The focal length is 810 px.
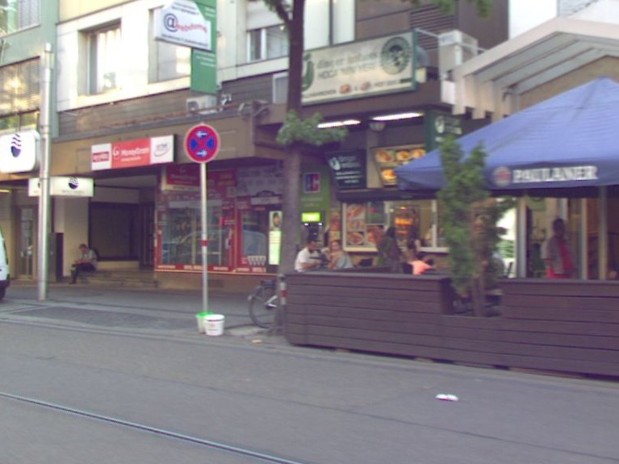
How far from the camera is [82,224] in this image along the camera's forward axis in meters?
24.8

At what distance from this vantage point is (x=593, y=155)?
855 cm

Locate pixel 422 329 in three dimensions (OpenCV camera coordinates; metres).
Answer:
(1.35, 1.13, 9.61)

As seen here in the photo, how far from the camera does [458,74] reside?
1293cm

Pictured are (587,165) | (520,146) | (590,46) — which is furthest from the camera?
(590,46)

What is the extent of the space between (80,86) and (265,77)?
776cm

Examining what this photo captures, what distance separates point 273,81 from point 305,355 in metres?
9.36

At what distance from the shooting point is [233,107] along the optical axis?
15983 millimetres

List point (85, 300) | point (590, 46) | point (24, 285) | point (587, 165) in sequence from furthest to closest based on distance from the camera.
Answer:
point (24, 285) > point (85, 300) > point (590, 46) > point (587, 165)

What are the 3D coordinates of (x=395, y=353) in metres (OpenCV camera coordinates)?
(1.05, 1.44, 9.88)

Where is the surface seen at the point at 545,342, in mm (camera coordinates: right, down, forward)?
(2544, 1156, 8634)

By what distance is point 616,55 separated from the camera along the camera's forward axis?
1319 cm

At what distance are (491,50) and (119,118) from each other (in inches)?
511

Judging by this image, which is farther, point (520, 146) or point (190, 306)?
point (190, 306)

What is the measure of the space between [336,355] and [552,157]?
3.68m

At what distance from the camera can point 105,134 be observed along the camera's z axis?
19174 mm

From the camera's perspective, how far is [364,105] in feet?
45.1

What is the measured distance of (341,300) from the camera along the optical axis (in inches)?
411

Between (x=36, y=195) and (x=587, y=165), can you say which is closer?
(x=587, y=165)

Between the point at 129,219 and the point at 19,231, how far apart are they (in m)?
3.61

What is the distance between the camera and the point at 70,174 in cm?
1971

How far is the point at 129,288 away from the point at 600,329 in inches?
624

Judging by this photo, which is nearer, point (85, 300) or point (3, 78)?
point (85, 300)
